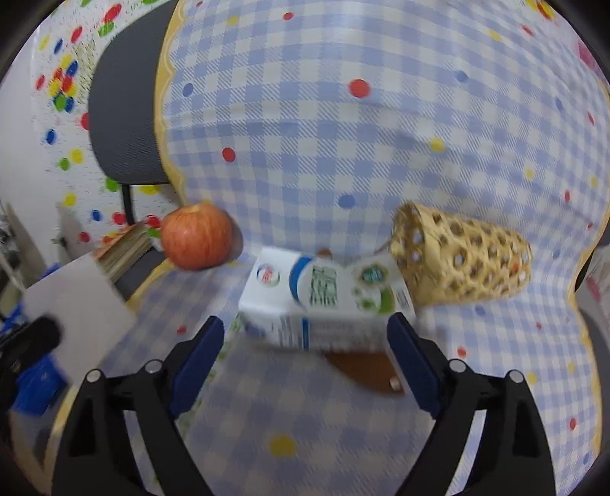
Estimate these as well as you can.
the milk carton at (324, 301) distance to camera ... 14.0 centimeters.
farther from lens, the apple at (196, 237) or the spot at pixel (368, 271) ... The apple at (196, 237).
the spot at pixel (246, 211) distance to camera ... 23.3 centimeters.
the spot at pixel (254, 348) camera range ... 16.1 centimeters.
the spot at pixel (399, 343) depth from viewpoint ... 9.1 centimeters.
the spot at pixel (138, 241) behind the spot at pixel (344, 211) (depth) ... 4.7 centimeters.
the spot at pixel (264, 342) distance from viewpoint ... 16.5 centimeters.
